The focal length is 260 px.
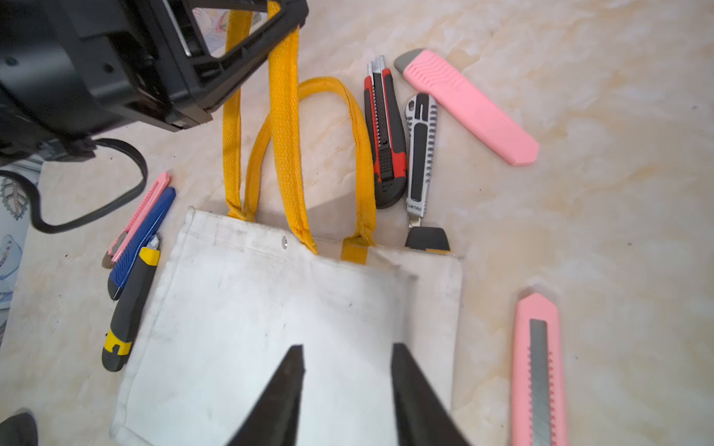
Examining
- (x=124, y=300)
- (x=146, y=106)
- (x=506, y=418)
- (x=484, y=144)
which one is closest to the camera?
(x=146, y=106)

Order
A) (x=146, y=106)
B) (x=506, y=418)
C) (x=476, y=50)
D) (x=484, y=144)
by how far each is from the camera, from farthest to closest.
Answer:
(x=476, y=50), (x=484, y=144), (x=506, y=418), (x=146, y=106)

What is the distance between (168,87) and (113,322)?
333 mm

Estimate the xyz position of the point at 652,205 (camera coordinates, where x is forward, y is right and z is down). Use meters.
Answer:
(0.188, 0.204, -0.011)

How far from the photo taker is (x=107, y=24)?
94 mm

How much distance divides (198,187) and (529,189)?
378mm

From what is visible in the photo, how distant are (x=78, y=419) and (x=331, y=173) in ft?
1.423

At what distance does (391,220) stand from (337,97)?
6.08 inches

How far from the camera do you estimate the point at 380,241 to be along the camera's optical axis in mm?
243

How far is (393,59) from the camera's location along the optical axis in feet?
0.936

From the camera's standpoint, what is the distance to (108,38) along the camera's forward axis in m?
0.096

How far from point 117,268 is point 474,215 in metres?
0.441

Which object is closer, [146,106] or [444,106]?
[146,106]

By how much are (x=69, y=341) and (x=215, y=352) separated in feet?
1.055

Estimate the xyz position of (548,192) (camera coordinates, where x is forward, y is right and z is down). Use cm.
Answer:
(21.0, 15.0, -2.2)

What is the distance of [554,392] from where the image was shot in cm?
18.0

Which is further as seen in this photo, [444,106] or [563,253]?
[444,106]

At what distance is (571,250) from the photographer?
0.197m

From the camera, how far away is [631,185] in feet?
0.637

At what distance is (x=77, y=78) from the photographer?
0.099 meters

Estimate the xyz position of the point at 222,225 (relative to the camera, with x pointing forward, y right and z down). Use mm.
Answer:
(267, -142, 2)

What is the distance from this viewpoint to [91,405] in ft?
1.050

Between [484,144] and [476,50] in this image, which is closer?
[484,144]
